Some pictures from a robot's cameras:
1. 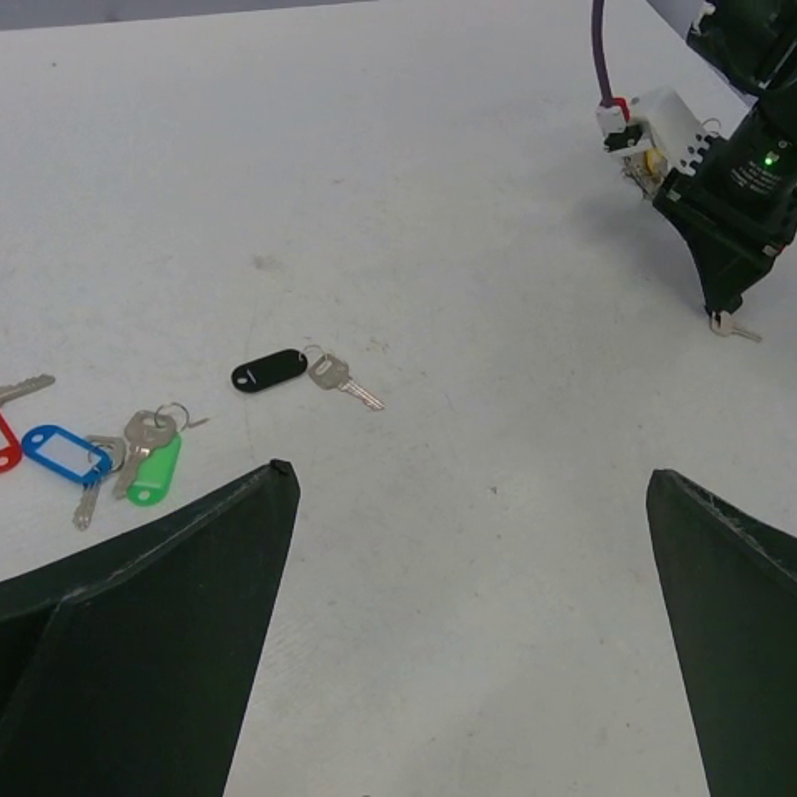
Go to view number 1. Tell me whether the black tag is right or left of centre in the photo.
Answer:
left
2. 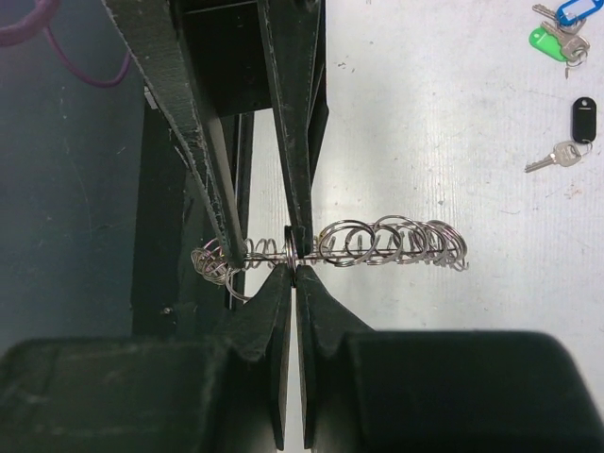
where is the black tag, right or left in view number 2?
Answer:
right
